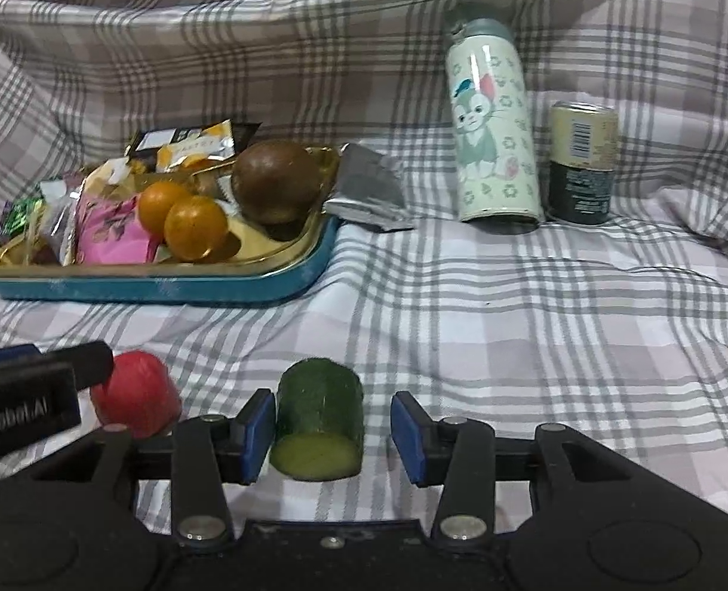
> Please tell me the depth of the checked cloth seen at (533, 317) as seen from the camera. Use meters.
0.24 m
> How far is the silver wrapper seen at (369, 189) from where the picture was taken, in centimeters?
32 cm
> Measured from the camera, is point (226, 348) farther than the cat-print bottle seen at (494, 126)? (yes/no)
No
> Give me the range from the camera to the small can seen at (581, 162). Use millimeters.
303 mm
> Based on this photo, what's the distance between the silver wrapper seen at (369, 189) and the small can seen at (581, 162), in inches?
7 in
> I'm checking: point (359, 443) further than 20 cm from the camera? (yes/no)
No
